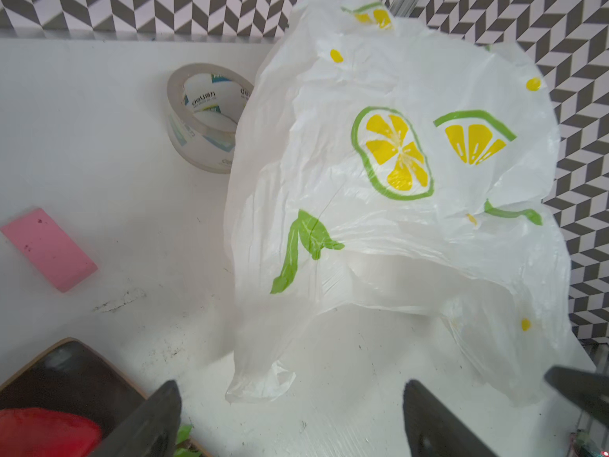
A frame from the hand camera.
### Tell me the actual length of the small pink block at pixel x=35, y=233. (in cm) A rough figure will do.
7

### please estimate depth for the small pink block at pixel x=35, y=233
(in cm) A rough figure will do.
20

